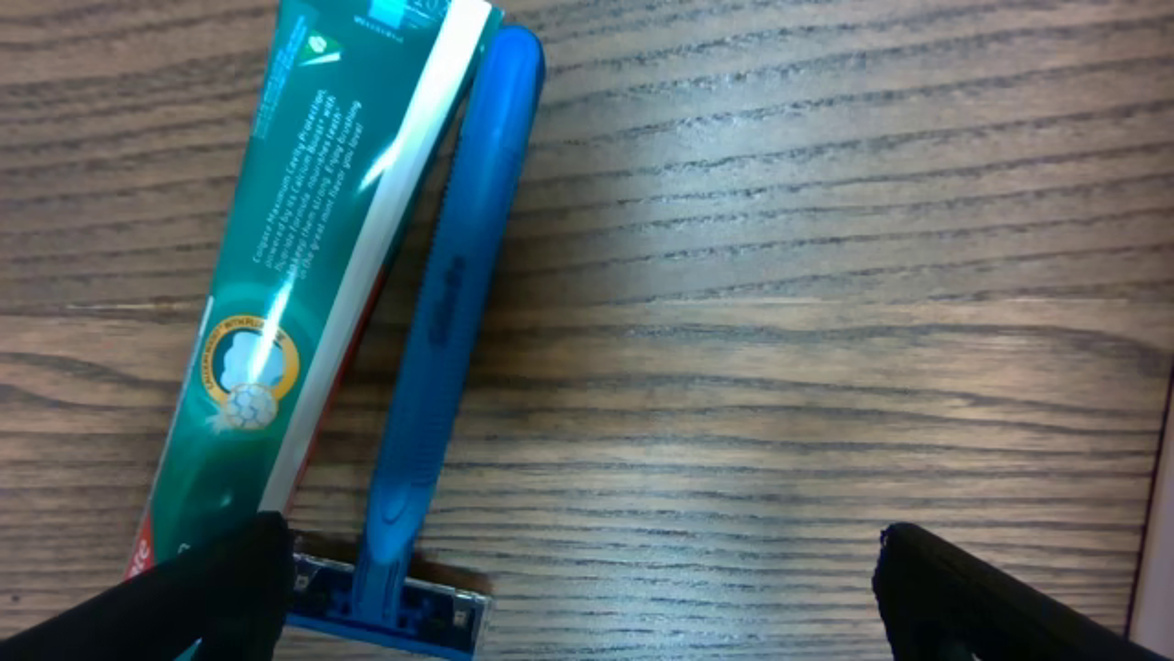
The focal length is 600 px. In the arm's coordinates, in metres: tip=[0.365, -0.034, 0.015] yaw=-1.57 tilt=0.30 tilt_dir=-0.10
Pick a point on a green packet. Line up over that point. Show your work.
Green packet: pixel (373, 57)
Going straight down, the gripper lands at: (580, 485)
Error right in the image ≈ -0.033 m
Error up in the image ≈ 0.076 m
Image right, in the arm's axes = (cos(yaw), sin(yaw)) = (cos(-1.57), sin(-1.57)) = (0.001, -1.000)
Image up, in the arm's axes = (-sin(yaw), cos(yaw)) = (1.000, 0.001)
Move = error right × image right + error up × image up = -0.033 × (0.001, -1.000) + 0.076 × (1.000, 0.001) = (0.076, 0.033) m
New position = tip + move = (0.365, -0.034) + (0.076, 0.033) = (0.441, -0.001) m
Distance to move = √(0.076² + 0.033²) = 0.083 m
Lined up before moving (within 0.02 m)? 0.083 ≥ 0.02, so no
